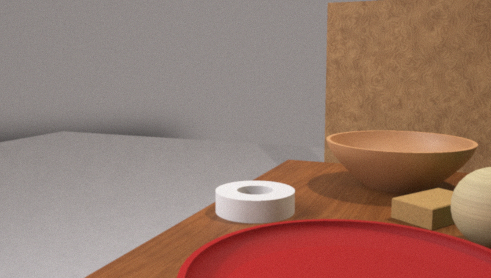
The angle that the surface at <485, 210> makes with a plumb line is 12 deg.
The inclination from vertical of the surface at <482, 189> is 39 deg.
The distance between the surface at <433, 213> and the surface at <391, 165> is 8.6 cm.
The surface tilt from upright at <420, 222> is 0 deg.
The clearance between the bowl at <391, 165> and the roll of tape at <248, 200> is 7.5 cm.
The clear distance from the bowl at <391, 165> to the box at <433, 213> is 2.1 cm.
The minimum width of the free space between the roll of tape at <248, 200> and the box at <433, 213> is 8.1 cm.
